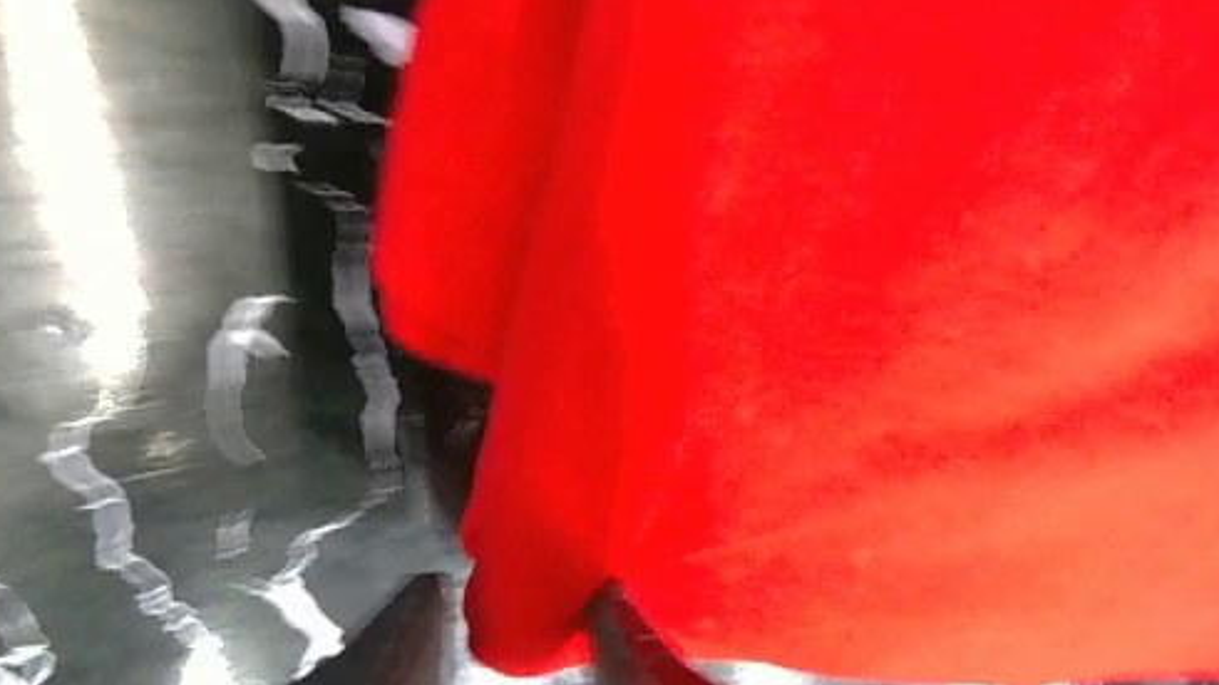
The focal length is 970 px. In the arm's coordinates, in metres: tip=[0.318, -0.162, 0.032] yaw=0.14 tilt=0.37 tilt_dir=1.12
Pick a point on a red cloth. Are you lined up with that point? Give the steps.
Red cloth: at (857, 219)
Going straight down, the gripper lands at: (515, 603)
Gap right in the image ≈ 0.050 m
Gap up in the image ≈ 0.056 m
Image right, in the arm's axes = (cos(yaw), sin(yaw)) = (cos(0.14), sin(0.14)) = (0.990, 0.140)
Image up, in the arm's axes = (-sin(yaw), cos(yaw)) = (-0.140, 0.990)
Move = gap right * image right + gap up * image up = 0.050 * (0.990, 0.140) + 0.056 * (-0.140, 0.990) = (0.042, 0.062) m
New position = tip + move = (0.318, -0.162) + (0.042, 0.062) = (0.360, -0.100) m
Length of the move = sqrt(0.042^2 + 0.062^2) = 0.075 m
Lined up (within 0.02 m)? 0.075 >= 0.02, so no
